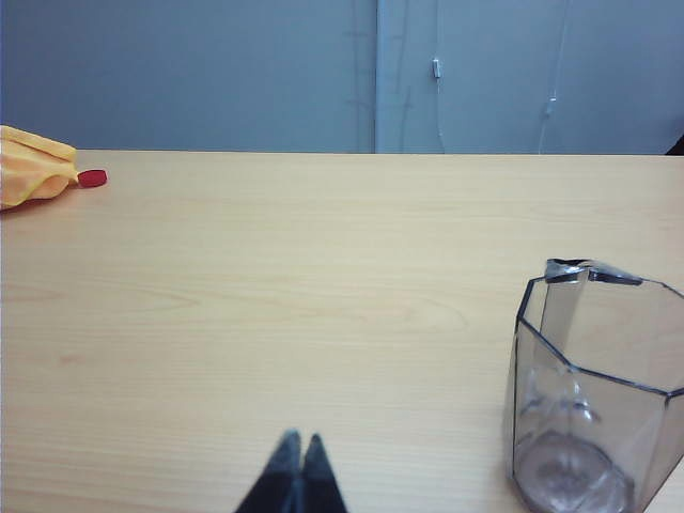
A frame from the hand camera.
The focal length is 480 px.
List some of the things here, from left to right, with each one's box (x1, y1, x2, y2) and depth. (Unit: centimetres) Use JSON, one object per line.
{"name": "yellow cloth", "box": [0, 125, 78, 209], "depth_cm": 57.2}
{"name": "clear glass container", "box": [504, 260, 684, 513], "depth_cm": 18.8}

